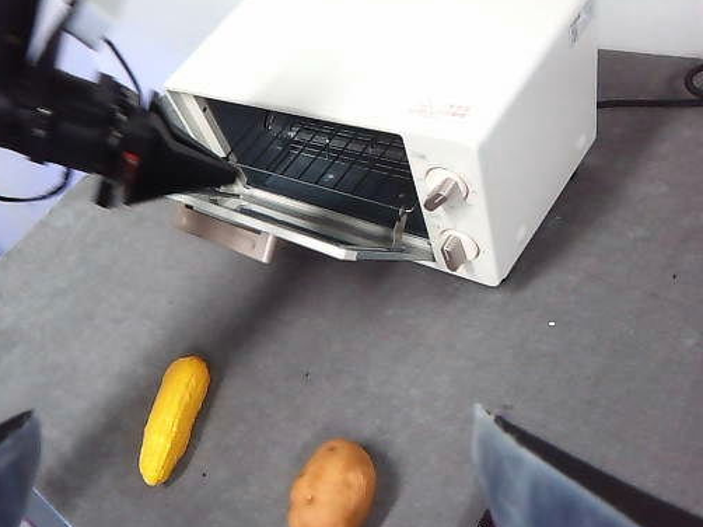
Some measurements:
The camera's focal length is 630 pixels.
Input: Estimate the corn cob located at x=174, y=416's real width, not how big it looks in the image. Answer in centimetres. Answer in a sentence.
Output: The corn cob located at x=174, y=416 measures 5 cm across.
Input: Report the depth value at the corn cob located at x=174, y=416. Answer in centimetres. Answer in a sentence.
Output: From the lens, the corn cob located at x=174, y=416 is about 61 cm away.
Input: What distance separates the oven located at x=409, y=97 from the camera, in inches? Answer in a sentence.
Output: The distance from the camera to the oven located at x=409, y=97 is 19 in.
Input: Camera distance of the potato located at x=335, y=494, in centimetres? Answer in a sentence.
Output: Looking through the camera, the potato located at x=335, y=494 is about 49 cm away.
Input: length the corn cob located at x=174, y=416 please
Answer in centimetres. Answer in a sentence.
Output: The longest side of the corn cob located at x=174, y=416 is approximately 13 cm.
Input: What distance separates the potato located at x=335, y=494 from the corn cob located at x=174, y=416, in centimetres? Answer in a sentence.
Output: The potato located at x=335, y=494 and the corn cob located at x=174, y=416 are 19 cm apart.
